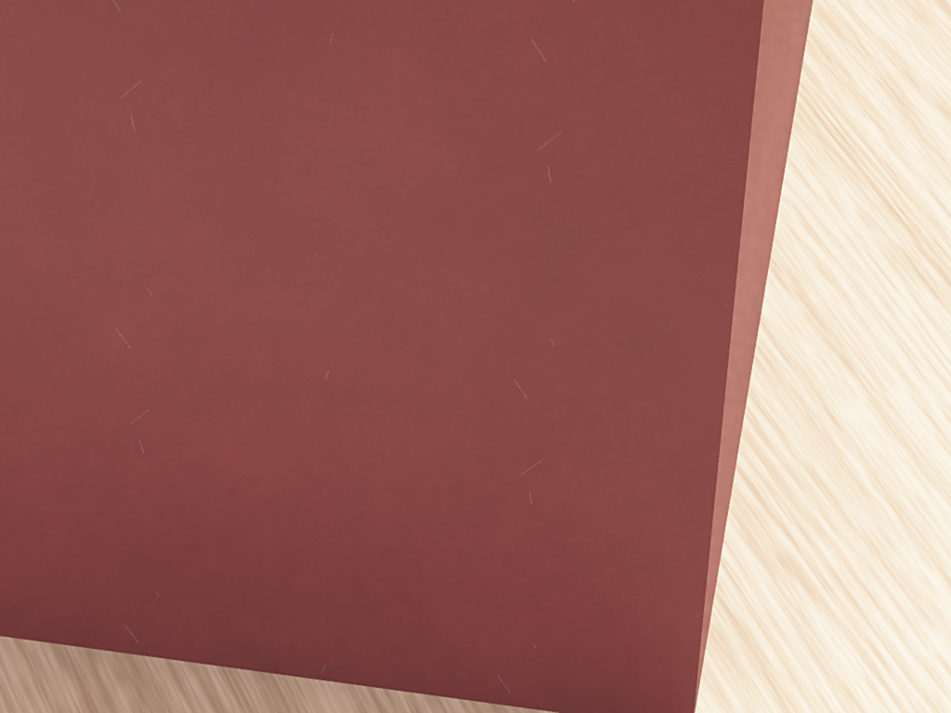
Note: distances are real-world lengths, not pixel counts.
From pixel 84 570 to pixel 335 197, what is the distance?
0.332 feet

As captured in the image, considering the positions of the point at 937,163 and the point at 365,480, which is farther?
the point at 937,163

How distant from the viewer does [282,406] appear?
25.51 inches

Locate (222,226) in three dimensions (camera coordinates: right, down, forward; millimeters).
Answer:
(-42, -22, 626)

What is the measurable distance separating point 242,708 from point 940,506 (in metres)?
0.146

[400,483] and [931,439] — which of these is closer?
[400,483]

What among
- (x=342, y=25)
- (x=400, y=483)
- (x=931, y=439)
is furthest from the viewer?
(x=931, y=439)

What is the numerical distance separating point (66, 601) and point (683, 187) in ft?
0.498

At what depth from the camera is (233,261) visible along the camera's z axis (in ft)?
2.068

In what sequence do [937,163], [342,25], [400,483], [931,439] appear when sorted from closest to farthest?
[342,25], [400,483], [931,439], [937,163]

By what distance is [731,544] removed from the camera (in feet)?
2.363

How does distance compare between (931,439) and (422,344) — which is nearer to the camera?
(422,344)

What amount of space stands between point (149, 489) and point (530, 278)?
87 mm

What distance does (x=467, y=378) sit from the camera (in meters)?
0.638

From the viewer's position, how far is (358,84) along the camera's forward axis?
604 mm

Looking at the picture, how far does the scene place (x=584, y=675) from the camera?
67.6 centimetres

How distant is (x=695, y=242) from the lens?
0.613 m

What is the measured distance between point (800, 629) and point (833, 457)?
52mm

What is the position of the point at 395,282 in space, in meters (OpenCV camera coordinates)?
(-0.013, -0.012, 0.628)

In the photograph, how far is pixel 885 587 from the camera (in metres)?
0.712

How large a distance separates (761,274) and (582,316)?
0.404ft

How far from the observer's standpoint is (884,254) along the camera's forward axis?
0.795 m

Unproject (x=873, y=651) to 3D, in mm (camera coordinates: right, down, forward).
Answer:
(74, 55, 698)
